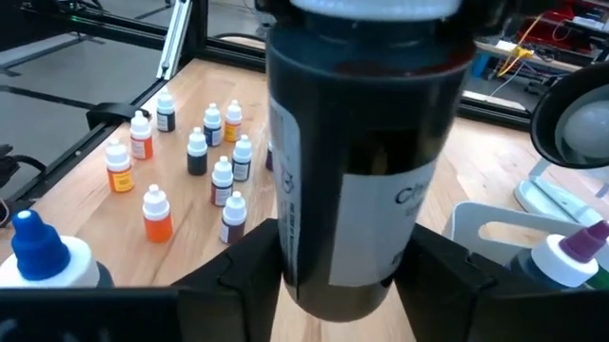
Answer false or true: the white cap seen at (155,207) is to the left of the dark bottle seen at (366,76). true
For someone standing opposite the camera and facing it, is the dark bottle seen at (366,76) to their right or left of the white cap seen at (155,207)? left
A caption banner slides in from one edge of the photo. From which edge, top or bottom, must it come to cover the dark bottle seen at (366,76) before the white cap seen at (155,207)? top
